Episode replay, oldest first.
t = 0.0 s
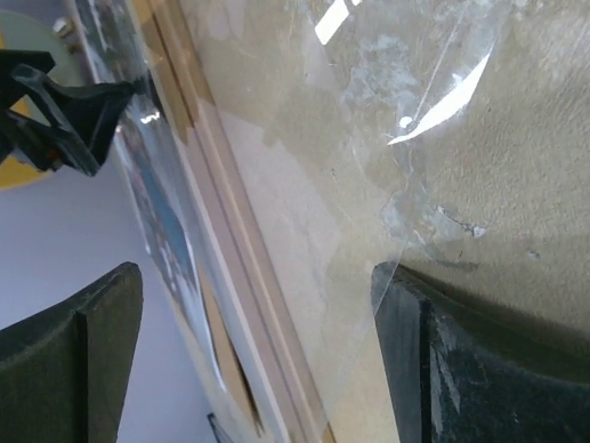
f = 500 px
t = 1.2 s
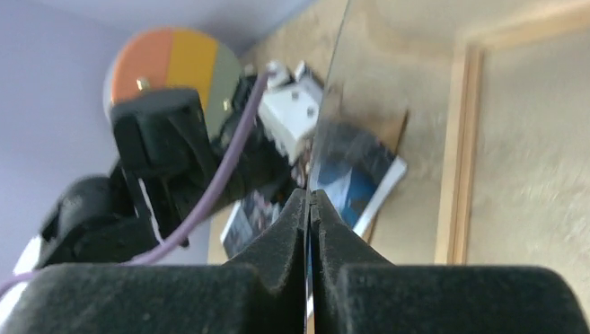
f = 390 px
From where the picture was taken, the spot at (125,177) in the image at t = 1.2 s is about 0.338 metres away.
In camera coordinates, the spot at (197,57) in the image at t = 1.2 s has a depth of 0.700 metres.
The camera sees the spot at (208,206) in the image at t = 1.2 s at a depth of 0.326 metres.
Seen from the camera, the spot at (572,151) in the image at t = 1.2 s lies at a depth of 0.295 metres.
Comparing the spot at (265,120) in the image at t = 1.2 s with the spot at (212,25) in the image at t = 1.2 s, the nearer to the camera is the spot at (265,120) in the image at t = 1.2 s.
